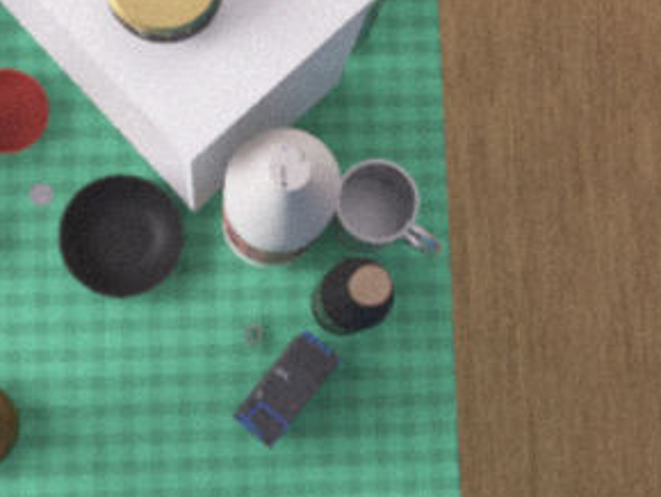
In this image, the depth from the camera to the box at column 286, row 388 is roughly 3.7 feet.
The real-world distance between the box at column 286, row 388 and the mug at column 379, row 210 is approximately 0.8 feet.
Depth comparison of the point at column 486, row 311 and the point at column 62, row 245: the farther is the point at column 486, row 311.
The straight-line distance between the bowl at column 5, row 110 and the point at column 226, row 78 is 1.2 feet.
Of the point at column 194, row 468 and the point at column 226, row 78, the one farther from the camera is the point at column 194, row 468.
